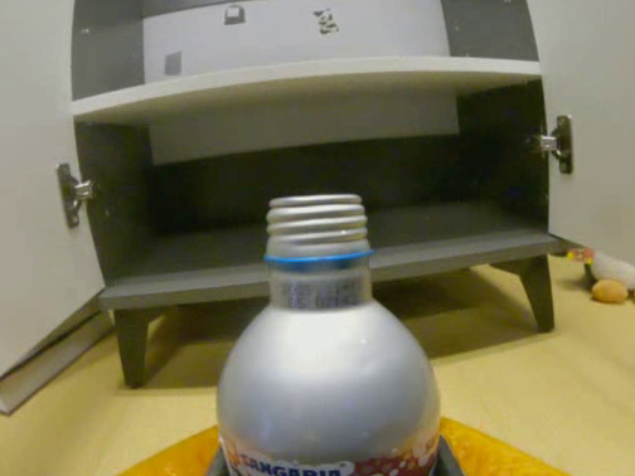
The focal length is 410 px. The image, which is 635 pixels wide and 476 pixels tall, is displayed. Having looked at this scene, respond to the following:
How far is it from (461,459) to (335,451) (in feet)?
0.178

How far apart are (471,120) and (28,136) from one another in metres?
0.510

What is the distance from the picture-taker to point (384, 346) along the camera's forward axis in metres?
0.093

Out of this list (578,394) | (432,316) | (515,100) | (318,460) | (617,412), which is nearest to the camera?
(318,460)

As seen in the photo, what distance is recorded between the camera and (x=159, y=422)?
0.302 m

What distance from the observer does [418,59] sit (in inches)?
11.91

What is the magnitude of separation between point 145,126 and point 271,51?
0.727 feet

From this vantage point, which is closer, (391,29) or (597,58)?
(597,58)

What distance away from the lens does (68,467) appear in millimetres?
234

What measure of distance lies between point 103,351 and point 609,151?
573 millimetres

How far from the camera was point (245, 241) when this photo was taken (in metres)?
0.457

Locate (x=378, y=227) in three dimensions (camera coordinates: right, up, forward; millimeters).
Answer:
(67, 13, 441)

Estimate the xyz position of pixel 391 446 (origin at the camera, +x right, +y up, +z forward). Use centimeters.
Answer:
(1.6, -5.5, 8.0)

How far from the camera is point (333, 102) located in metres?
0.533

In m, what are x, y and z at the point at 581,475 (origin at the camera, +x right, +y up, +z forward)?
(0.173, -0.180, 0.179)

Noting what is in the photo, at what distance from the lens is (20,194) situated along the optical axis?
22.5 centimetres

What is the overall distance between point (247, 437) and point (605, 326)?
42.3 cm

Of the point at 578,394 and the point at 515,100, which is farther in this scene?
the point at 515,100

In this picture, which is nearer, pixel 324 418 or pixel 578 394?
pixel 324 418

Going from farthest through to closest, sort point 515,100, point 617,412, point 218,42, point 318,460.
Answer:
1. point 218,42
2. point 515,100
3. point 617,412
4. point 318,460

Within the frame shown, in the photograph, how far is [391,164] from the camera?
56.1cm

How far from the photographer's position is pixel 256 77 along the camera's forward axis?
30.1 centimetres

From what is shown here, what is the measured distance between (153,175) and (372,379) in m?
0.517
